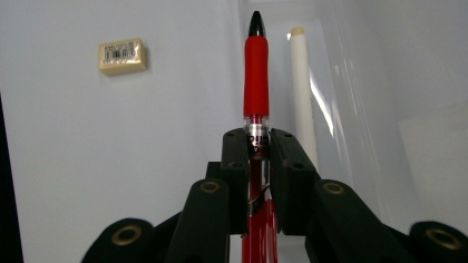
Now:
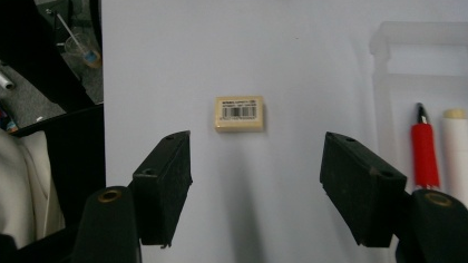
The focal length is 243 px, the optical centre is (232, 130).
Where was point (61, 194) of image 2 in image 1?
out of view
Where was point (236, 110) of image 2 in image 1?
[117, 53]
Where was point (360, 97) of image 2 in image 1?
[229, 31]
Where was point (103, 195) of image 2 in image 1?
on the gripper
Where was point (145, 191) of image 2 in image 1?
on the gripper
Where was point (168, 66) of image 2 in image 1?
[58, 25]
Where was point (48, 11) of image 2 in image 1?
out of view
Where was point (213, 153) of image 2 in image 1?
[104, 94]
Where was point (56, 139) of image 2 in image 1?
out of view
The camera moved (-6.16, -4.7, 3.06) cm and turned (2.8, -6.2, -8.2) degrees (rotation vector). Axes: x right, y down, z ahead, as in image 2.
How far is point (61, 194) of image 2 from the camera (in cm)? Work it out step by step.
Same point in image 1: out of view, so can't triangulate
Depth by eye ≈ 26.6 cm
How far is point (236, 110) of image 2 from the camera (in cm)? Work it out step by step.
Same point in image 1: (117, 53)
Lens distortion: small
Corrected for the turn = (117, 53) rotated by (-2.8, 6.2, 8.2) degrees = (160, 56)
Disparity in x = 160 - 236 = -76 px
Pixels from centre = 160 - 232 = -72 px
Depth = (focal length · move right - pixels from centre · move ahead) / disparity = (243 · (-6.16) - (-72) · 3.06) / (-76) = (-1496.88 - (-220.32)) / (-76) = -1276.56 / (-76) = 16.8 cm
